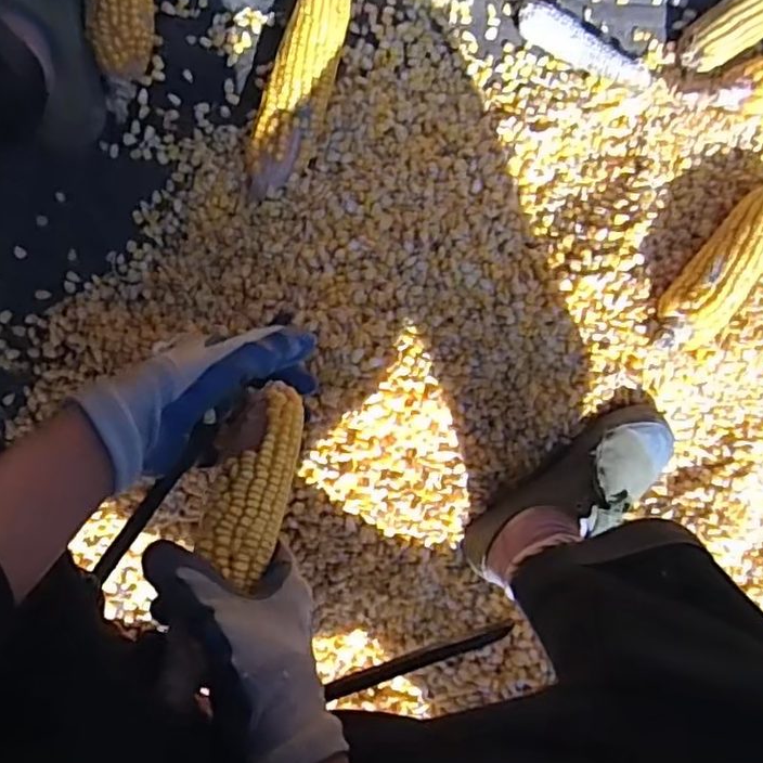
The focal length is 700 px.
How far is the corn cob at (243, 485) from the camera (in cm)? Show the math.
Edges: (292, 388), (223, 577)
Physical size ≈ 12.1 cm
Size in the image = sqrt((292 - 223)^2 + (577 - 388)^2) = 201 px
Depth = focal length * physical size / size in the image = 700 * 12.1 / 201 = 42.1 cm
